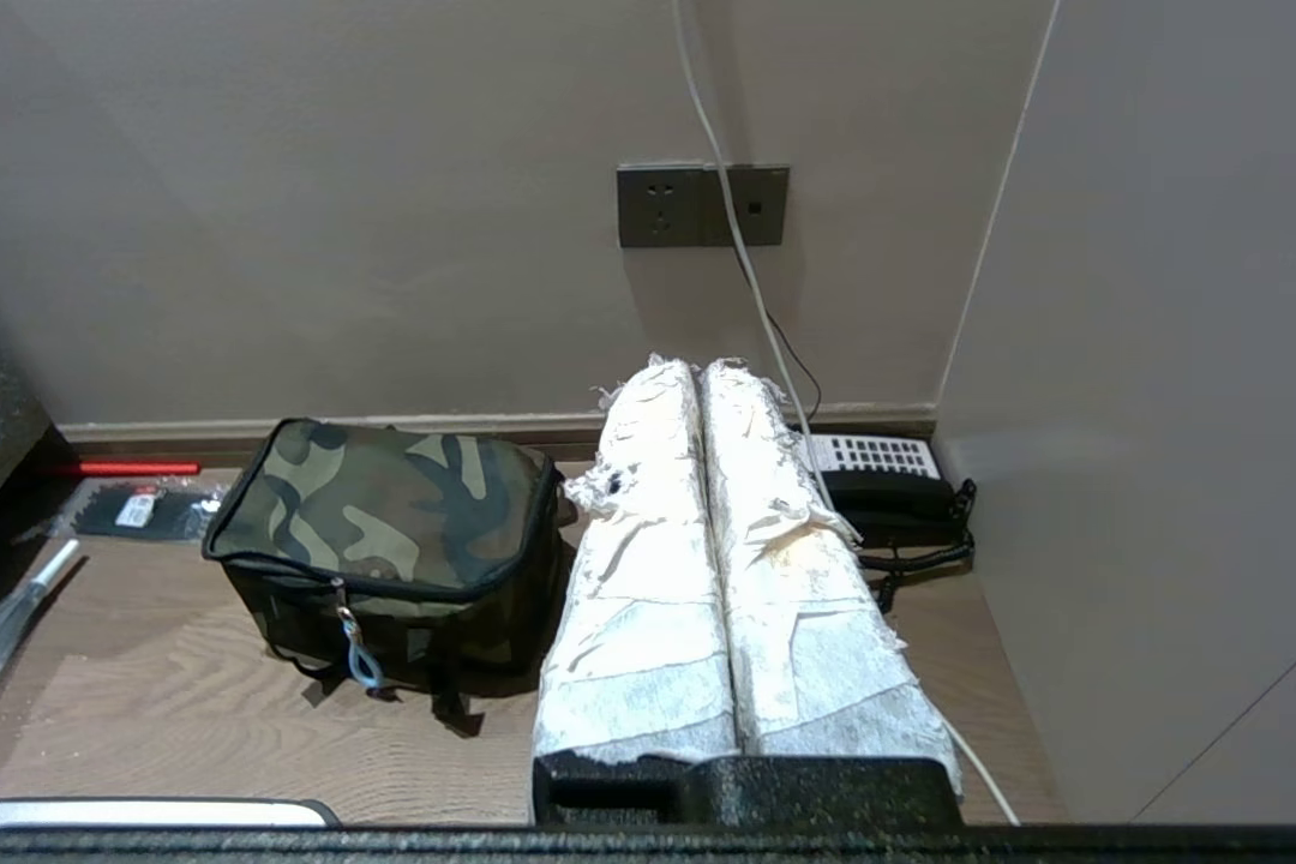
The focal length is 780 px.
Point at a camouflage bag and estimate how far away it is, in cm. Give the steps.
Pixel: (387, 528)
Edge pixels: (348, 672), (426, 434)
Size in pixels = √((426 - 348)² + (672 - 434)²) = 250 px
Physical size ≈ 25.6 cm
Distance from the camera = focal length × physical size / size in pixels = 780 × 25.6 / 250 = 79.9 cm
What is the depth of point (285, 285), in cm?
87.9
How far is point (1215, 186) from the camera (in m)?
0.50
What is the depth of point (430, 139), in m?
0.76
